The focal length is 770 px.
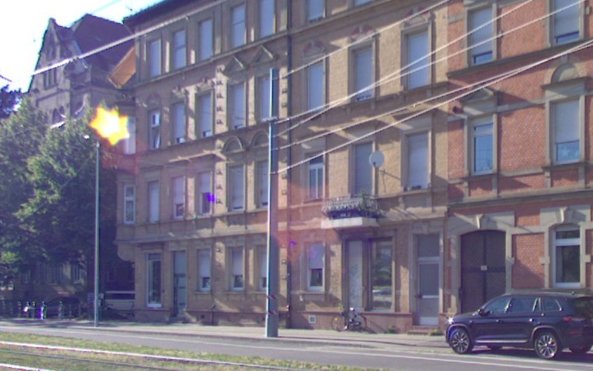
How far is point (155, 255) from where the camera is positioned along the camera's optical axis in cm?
4076

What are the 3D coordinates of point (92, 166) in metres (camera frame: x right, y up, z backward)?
(-11.53, 0.95, -45.78)

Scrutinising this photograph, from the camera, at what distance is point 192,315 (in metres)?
37.7

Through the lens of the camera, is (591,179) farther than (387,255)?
No

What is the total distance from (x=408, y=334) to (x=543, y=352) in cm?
919

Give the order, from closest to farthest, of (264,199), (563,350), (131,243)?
(563,350), (264,199), (131,243)

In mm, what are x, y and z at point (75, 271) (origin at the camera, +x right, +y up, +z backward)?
(-16082, -6217, -58007)

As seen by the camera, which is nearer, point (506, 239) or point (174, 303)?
point (506, 239)

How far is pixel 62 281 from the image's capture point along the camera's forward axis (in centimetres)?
6680

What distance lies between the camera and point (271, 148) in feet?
95.2

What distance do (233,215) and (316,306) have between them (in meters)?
6.97

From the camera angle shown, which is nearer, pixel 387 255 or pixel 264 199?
pixel 387 255

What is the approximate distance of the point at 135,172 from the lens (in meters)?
42.7

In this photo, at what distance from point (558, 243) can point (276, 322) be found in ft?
35.0

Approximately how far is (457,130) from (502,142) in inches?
78.1

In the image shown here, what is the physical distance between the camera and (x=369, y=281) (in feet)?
97.3

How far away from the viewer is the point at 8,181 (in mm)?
53927

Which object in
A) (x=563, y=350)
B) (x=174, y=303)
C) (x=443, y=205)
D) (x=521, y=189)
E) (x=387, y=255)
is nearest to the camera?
(x=563, y=350)

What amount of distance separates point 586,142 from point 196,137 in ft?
68.6

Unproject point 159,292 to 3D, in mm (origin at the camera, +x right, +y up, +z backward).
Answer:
(-6961, -5347, -39980)

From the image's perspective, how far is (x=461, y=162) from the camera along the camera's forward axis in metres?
26.6

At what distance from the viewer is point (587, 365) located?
17969mm

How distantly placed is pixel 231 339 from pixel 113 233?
19016 millimetres
